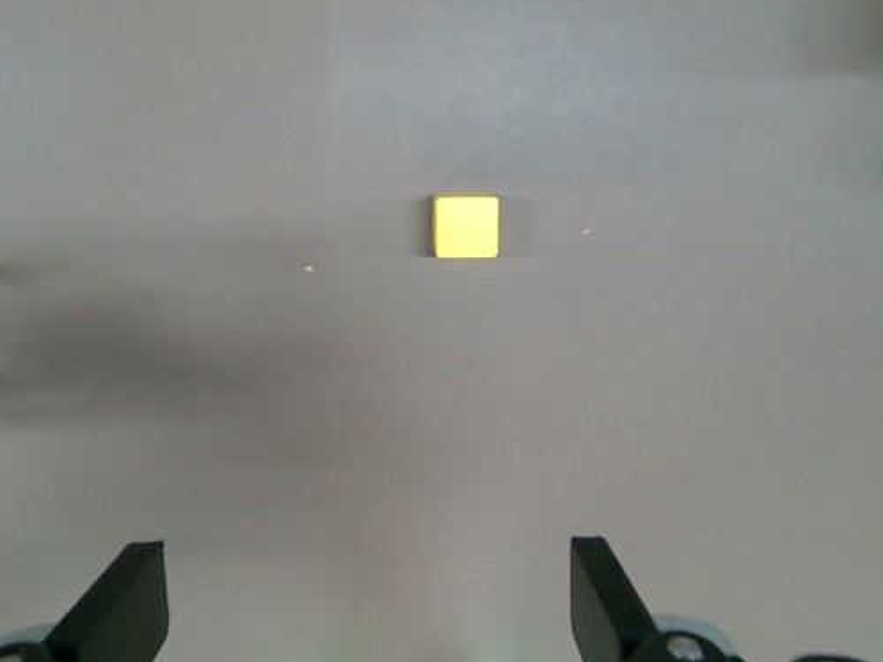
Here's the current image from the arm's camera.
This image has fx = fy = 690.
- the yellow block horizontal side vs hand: right
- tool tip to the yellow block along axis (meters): 0.410
